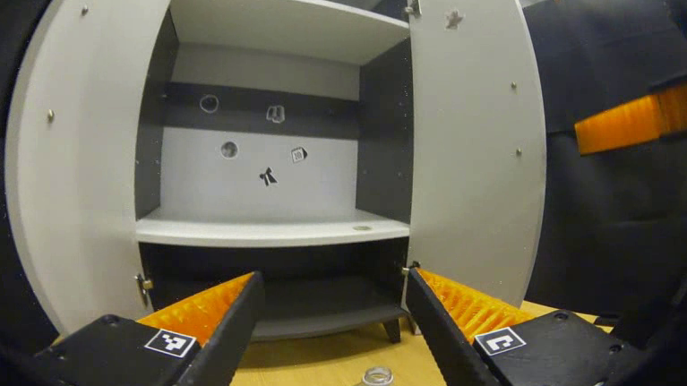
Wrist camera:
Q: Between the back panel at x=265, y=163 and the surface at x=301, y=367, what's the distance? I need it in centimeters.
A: 53 centimeters
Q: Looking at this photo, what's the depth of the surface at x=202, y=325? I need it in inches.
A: 4 inches
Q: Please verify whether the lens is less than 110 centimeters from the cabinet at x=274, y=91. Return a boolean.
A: True
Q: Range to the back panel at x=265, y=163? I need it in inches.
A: 26 inches
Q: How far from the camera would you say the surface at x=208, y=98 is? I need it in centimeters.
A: 58 centimeters
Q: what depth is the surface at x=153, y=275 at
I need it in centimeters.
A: 40 centimeters
